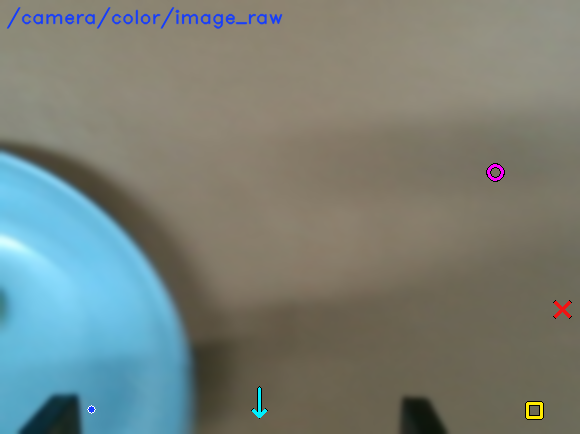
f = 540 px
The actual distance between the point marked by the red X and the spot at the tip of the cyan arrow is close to 14.8 centimetres.
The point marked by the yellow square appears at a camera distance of 25.8 centimetres.
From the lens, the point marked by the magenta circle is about 24.0 centimetres away.
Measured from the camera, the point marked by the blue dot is 24.0 centimetres away.
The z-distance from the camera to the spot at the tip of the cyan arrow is 25.0 centimetres.
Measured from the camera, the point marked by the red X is 25.1 centimetres away.
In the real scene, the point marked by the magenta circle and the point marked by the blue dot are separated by 20.9 centimetres, point to point.
